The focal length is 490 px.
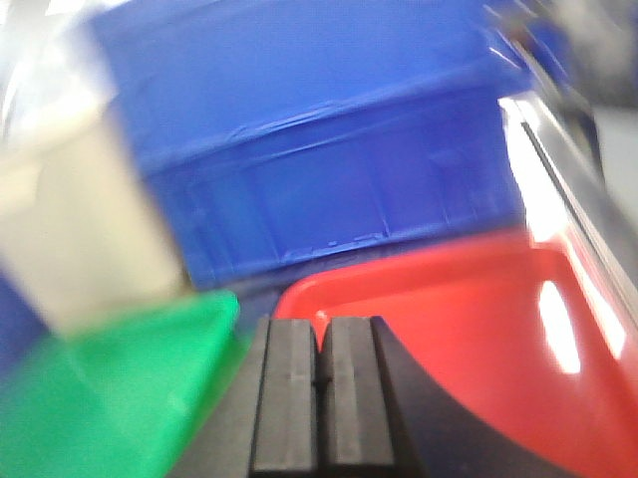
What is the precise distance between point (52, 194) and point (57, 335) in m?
0.245

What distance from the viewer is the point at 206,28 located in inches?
19.42

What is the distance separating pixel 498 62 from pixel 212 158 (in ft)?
1.022

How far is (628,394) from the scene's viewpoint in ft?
0.943

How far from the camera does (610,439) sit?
0.906ft

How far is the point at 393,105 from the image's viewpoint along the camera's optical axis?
487 mm

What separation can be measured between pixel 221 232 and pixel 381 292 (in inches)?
9.18

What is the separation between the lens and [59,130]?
0.553 meters

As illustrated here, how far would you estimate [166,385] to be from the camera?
0.488 meters

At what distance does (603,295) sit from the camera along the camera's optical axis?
339 mm

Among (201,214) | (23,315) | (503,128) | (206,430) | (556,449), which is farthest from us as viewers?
(23,315)

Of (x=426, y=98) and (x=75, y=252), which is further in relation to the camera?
(x=75, y=252)

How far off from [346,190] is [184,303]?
0.275 meters

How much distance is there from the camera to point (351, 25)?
0.464 meters

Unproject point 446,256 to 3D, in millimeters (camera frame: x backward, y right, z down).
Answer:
(-438, 113, 30)

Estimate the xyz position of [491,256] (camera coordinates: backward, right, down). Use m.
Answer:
(-0.426, 0.149, 0.029)

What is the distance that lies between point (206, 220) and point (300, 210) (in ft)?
0.399

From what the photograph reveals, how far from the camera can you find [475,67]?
0.455 metres

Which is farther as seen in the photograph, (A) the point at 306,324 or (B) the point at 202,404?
(B) the point at 202,404

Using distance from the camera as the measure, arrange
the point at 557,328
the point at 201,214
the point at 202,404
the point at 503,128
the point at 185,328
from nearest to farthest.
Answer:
the point at 557,328
the point at 202,404
the point at 503,128
the point at 185,328
the point at 201,214

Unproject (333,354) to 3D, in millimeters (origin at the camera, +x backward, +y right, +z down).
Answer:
(-101, 3, 27)

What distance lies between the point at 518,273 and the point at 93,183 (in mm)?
467

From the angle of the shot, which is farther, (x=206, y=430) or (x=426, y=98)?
(x=426, y=98)
